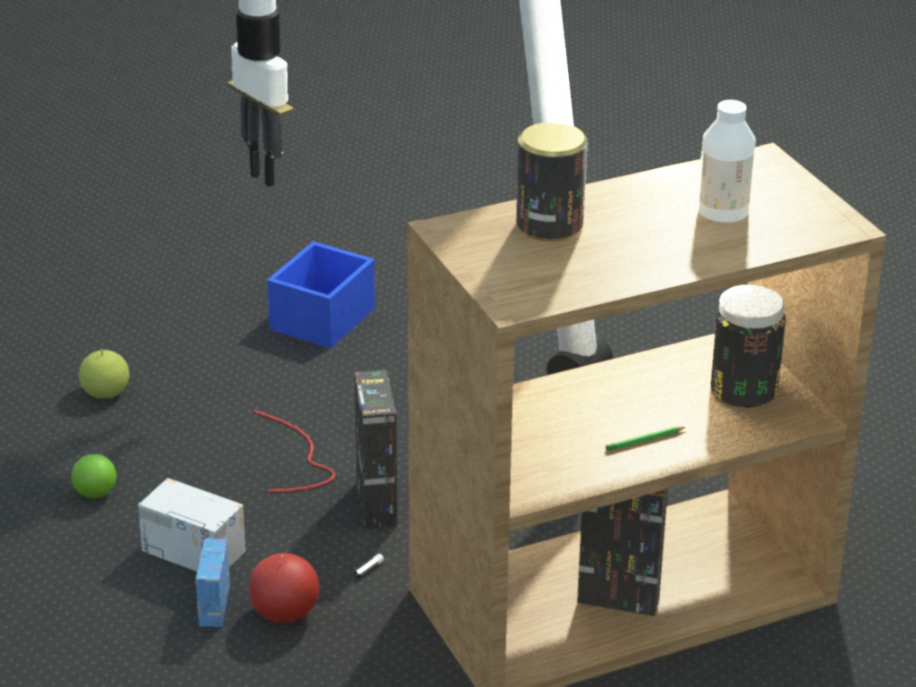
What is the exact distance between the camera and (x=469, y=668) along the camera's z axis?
8.299 feet

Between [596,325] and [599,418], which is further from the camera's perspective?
[596,325]

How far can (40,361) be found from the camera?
3.086 metres

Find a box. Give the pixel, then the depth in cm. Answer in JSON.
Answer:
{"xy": [623, 554], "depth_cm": 256.5}

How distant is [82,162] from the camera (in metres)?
3.584

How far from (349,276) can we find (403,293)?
145mm

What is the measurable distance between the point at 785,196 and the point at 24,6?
208.4cm

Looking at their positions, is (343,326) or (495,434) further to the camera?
(343,326)

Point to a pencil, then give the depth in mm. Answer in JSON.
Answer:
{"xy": [643, 438], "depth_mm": 2470}

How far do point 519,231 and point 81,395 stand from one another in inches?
35.06

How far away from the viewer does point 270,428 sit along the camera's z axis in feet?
9.695

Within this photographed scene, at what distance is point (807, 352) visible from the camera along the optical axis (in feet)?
8.370

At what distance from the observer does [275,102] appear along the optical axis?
2.830 meters

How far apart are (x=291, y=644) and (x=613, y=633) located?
0.382 m

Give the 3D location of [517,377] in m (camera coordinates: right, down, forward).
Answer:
(0.084, 0.047, 3.064)

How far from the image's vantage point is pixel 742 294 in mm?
2506

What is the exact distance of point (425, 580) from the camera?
2.605 metres

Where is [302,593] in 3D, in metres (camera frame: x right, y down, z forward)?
(-0.184, 0.296, 2.577)

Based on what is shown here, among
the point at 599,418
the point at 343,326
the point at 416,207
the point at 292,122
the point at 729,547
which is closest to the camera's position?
the point at 599,418
